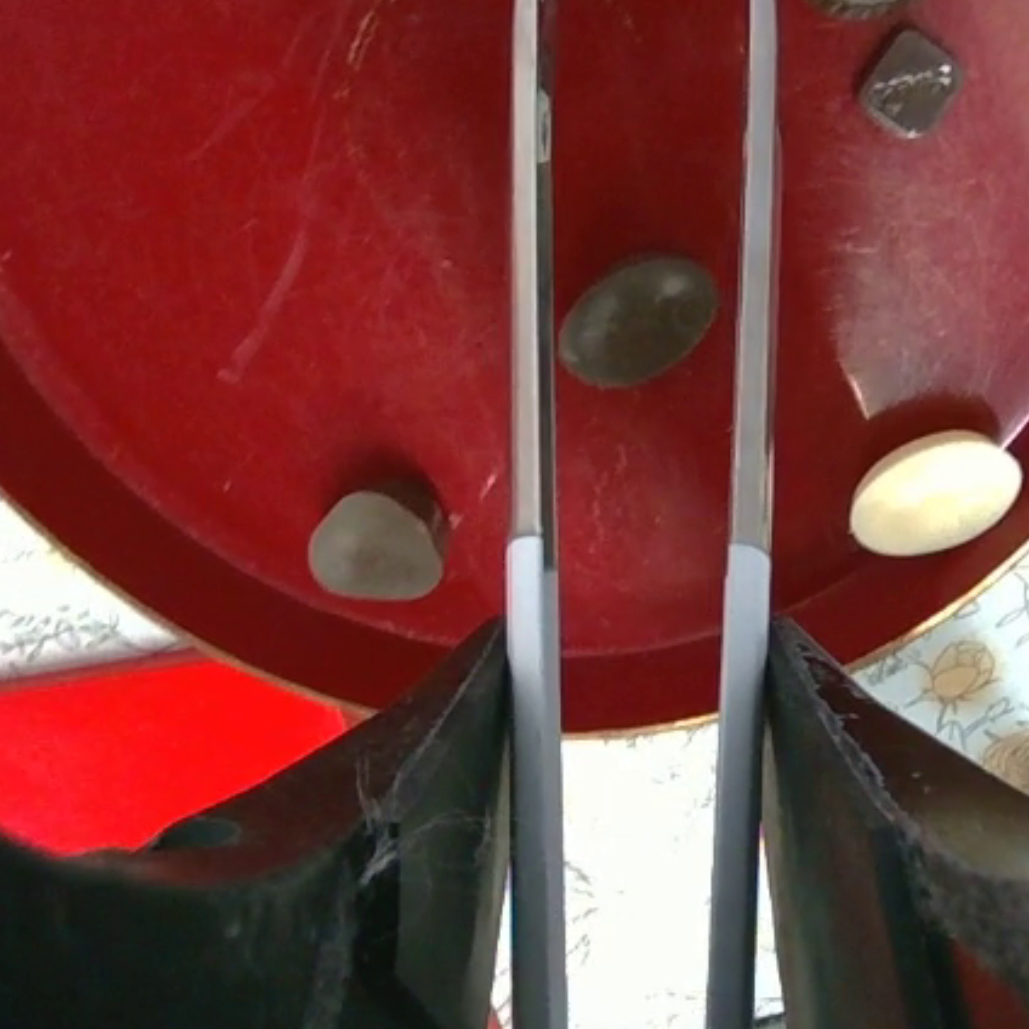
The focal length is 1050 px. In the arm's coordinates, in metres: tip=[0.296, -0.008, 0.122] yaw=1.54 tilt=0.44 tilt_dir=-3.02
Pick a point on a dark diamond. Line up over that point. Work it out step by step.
Dark diamond: at (911, 81)
Where the gripper would land: (677, 382)
Offset right in the image: about 0.048 m
Offset up in the image: about 0.069 m
Image right, in the arm's axes = (cos(yaw), sin(yaw)) = (cos(1.54), sin(1.54)) = (0.031, 1.000)
Image up, in the arm's axes = (-sin(yaw), cos(yaw)) = (-1.000, 0.031)
Move = offset right * image right + offset up * image up = 0.048 * (0.031, 1.000) + 0.069 * (-1.000, 0.031) = (-0.068, 0.050) m
Goal = tip + move = (0.296, -0.008) + (-0.068, 0.050) = (0.228, 0.042) m
Length of the move = sqrt((-0.068)^2 + 0.050^2) = 0.084 m
Lined up before the move (within 0.02 m)? 0.084 >= 0.02, so no
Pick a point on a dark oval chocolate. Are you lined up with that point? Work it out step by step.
Dark oval chocolate: at (639, 321)
Where the gripper would land: (677, 382)
Offset right in the image: about -0.007 m
Offset up in the image: about 0.020 m
Image right, in the arm's axes = (cos(yaw), sin(yaw)) = (cos(1.54), sin(1.54)) = (0.031, 1.000)
Image up, in the arm's axes = (-sin(yaw), cos(yaw)) = (-1.000, 0.031)
Move = offset right * image right + offset up * image up = -0.007 * (0.031, 1.000) + 0.020 * (-1.000, 0.031) = (-0.020, -0.006) m
Goal = tip + move = (0.296, -0.008) + (-0.020, -0.006) = (0.276, -0.014) m
Length of the move = sqrt((-0.020)^2 + (-0.006)^2) = 0.021 m
Lined up (within 0.02 m)? 0.021 >= 0.02, so no
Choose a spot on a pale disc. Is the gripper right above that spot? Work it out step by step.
Pale disc: at (935, 496)
Where the gripper would land: (677, 382)
Offset right in the image: about 0.062 m
Offset up in the image: about -0.021 m
Image right, in the arm's axes = (cos(yaw), sin(yaw)) = (cos(1.54), sin(1.54)) = (0.031, 1.000)
Image up, in the arm's axes = (-sin(yaw), cos(yaw)) = (-1.000, 0.031)
Move = offset right * image right + offset up * image up = 0.062 * (0.031, 1.000) + (-0.021) * (-1.000, 0.031) = (0.023, 0.061) m
Goal = tip + move = (0.296, -0.008) + (0.023, 0.061) = (0.319, 0.053) m
Length of the move = sqrt(0.023^2 + 0.061^2) = 0.065 m
Lined up (within 0.02 m)? 0.065 >= 0.02, so no
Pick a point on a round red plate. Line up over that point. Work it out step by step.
Round red plate: at (91, 280)
Where the gripper would land: (677, 382)
Offset right in the image: about -0.142 m
Offset up in the image: about 0.024 m
Image right, in the arm's axes = (cos(yaw), sin(yaw)) = (cos(1.54), sin(1.54)) = (0.031, 1.000)
Image up, in the arm's axes = (-sin(yaw), cos(yaw)) = (-1.000, 0.031)
Move = offset right * image right + offset up * image up = -0.142 * (0.031, 1.000) + 0.024 * (-1.000, 0.031) = (-0.028, -0.141) m
Goal = tip + move = (0.296, -0.008) + (-0.028, -0.141) = (0.268, -0.149) m
Length of the move = sqrt((-0.028)^2 + (-0.141)^2) = 0.144 m
Lined up before the move (within 0.02 m)? 0.144 >= 0.02, so no
